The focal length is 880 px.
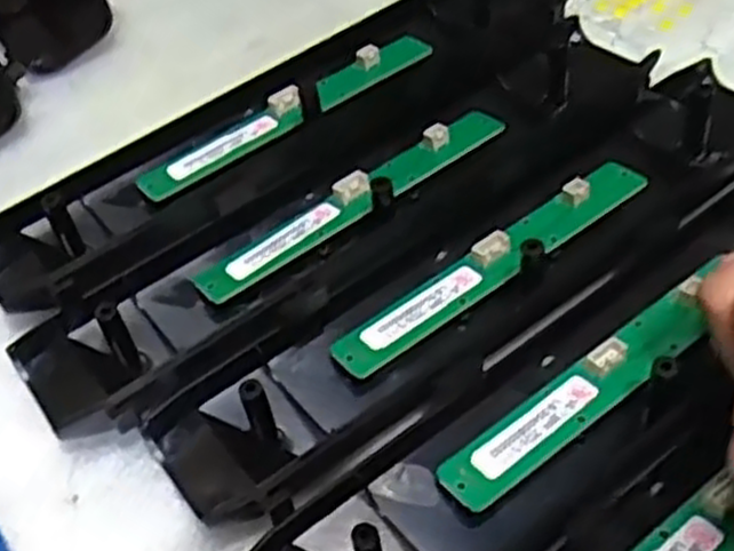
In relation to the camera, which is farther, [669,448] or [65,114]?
[65,114]

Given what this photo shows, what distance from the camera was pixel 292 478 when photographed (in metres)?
0.267

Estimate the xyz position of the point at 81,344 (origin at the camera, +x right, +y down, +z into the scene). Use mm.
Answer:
(-104, 25, 310)

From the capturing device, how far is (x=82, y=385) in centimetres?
29.0

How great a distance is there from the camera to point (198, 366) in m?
0.296

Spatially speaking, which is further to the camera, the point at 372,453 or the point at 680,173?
the point at 680,173

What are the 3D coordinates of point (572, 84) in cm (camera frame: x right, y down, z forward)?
(8.4, -8.0, 37.6)

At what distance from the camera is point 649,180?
1.136ft

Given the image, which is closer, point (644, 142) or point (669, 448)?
point (669, 448)

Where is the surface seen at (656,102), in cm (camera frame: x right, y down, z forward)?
(11.8, -7.2, 37.6)

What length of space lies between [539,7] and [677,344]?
16.7 cm

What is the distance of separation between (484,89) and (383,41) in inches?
1.97

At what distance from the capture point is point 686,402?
300 mm

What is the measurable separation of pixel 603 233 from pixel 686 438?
0.079 m

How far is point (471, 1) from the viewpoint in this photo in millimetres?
395

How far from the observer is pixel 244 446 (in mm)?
290

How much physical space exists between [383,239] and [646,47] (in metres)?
0.161

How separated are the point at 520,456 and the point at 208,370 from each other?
0.346ft

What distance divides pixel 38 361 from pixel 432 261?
0.150 metres

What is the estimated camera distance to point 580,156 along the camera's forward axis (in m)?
0.349

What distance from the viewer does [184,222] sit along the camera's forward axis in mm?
326
